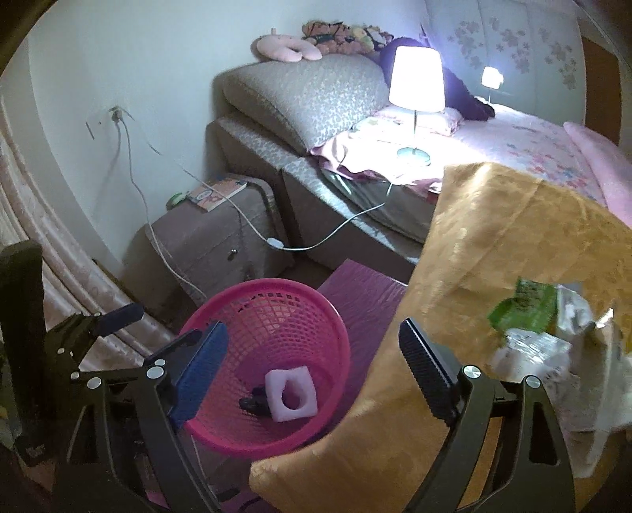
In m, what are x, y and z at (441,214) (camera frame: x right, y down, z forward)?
(0.165, -0.059, 0.282)

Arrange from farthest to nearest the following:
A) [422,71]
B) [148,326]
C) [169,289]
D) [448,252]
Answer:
[169,289] → [148,326] → [422,71] → [448,252]

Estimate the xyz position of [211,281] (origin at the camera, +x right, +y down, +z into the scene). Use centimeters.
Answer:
(-35.8, 7.5, 79.8)

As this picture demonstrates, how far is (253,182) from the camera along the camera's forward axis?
845 millimetres

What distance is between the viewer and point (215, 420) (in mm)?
224

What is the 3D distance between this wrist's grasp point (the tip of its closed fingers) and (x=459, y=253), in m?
0.147

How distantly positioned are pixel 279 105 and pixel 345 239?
0.539 meters

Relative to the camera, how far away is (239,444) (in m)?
0.178

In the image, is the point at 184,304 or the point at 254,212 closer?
the point at 254,212

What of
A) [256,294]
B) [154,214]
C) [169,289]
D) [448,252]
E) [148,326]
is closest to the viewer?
[448,252]

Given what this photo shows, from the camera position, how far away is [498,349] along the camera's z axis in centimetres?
12.3

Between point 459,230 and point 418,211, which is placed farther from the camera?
point 418,211

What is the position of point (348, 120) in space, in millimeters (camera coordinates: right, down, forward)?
(141, -567, 870)

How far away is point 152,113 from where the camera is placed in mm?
676

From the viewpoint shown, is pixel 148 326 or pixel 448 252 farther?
pixel 148 326

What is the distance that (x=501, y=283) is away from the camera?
156mm

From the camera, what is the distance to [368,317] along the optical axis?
1.433 feet

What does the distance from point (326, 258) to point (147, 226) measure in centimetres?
74.5

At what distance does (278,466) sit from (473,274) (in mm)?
208

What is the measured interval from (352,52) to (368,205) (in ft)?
3.718

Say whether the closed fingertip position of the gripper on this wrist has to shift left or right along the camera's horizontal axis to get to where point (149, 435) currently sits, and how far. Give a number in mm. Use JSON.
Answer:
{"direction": "left", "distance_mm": 43}

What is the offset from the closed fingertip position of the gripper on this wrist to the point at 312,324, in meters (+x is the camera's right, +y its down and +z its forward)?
(-0.003, 0.045, 0.171)

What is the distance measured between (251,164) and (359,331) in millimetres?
739

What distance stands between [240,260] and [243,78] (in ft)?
2.385

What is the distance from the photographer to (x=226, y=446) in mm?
160

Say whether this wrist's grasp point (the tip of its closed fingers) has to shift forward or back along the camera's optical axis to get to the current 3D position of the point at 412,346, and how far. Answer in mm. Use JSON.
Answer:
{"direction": "back", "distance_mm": 34}

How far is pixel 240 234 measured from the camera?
32.30 inches
